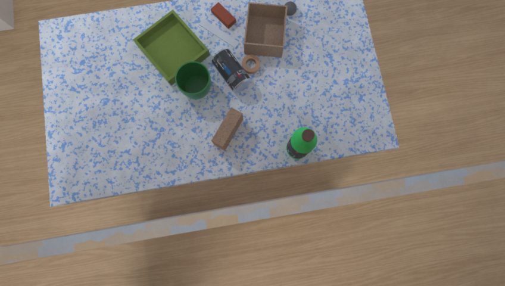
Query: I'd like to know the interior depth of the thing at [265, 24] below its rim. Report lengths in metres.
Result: 0.068 m
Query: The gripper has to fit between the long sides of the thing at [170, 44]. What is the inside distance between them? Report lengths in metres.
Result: 0.139 m
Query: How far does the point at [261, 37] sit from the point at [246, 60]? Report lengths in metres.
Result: 0.098 m
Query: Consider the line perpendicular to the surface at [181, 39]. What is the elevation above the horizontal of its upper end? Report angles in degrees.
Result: 90°
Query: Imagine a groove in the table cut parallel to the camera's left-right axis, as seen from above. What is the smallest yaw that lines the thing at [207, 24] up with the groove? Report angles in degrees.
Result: 35°
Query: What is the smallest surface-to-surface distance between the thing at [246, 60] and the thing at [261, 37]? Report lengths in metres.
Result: 0.008 m
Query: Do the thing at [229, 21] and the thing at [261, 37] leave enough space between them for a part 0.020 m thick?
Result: yes
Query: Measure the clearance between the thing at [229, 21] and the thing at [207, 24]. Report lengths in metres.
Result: 0.018 m
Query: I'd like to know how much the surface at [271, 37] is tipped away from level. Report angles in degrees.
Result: 0°
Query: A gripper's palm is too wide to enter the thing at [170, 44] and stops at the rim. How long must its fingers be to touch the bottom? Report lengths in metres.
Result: 0.031 m
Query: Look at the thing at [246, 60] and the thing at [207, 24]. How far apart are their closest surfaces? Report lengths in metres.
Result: 0.048 m
